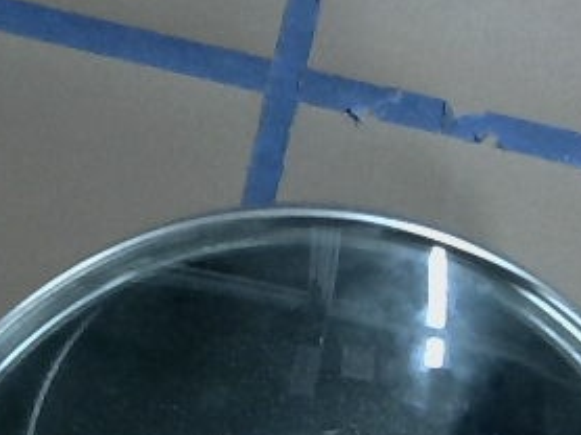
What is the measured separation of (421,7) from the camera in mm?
285

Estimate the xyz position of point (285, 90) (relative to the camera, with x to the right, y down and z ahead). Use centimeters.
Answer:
(-0.2, -3.7, 28.4)

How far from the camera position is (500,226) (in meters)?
0.29

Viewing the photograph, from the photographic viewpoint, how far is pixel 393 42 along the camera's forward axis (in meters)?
0.28

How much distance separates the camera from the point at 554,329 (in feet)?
0.80

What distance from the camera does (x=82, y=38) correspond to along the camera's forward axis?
0.917 ft

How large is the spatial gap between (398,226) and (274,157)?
0.188 ft

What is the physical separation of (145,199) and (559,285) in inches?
4.94

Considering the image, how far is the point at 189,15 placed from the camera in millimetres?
281

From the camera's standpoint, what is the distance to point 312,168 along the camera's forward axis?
0.28 meters

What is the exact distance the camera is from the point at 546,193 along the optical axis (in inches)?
11.42

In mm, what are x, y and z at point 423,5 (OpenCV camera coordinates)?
(39, -62, 285)

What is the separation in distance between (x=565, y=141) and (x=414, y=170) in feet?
0.15

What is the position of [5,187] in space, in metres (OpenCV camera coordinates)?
(-0.082, -0.009, 0.280)

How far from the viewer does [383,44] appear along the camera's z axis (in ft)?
0.94

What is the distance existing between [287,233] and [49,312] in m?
0.06
